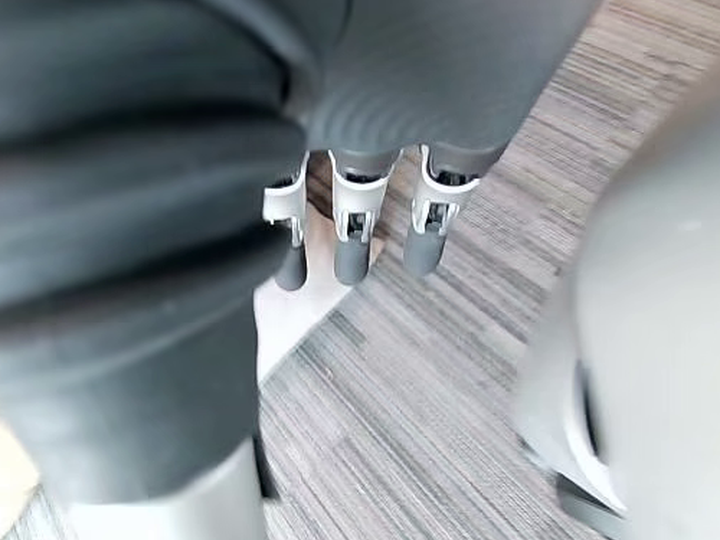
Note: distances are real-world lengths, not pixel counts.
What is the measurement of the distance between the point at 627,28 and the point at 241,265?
707 millimetres

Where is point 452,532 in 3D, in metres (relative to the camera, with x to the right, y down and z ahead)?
(0.116, 0.326, 0.522)

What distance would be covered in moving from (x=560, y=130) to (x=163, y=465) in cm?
64.5

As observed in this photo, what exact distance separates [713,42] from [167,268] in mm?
712

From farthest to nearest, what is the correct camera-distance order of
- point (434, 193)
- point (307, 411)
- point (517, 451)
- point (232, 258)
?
1. point (307, 411)
2. point (517, 451)
3. point (434, 193)
4. point (232, 258)

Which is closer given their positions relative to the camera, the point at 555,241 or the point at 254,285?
the point at 254,285

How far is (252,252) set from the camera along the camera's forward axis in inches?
2.51

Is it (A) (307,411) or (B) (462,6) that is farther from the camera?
(A) (307,411)

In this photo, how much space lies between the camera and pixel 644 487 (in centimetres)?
8.6

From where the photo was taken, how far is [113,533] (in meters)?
0.056

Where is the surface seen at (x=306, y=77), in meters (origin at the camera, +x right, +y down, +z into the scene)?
(-0.008, -0.027, 0.063)

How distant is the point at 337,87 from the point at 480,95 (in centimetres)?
3.0

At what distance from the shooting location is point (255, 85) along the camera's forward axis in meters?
0.056

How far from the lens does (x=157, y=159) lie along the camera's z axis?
4.8 cm

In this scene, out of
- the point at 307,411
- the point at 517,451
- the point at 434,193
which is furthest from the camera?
the point at 307,411

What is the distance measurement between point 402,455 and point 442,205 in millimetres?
499

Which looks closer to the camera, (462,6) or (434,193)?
(462,6)

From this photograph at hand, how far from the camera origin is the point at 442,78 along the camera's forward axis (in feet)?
0.265

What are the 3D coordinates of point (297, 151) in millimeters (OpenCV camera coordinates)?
(-10, -18, 68)

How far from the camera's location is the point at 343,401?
626 mm

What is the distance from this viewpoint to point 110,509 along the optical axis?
0.178 feet

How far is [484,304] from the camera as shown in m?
0.581

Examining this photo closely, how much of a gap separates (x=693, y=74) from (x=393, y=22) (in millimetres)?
648
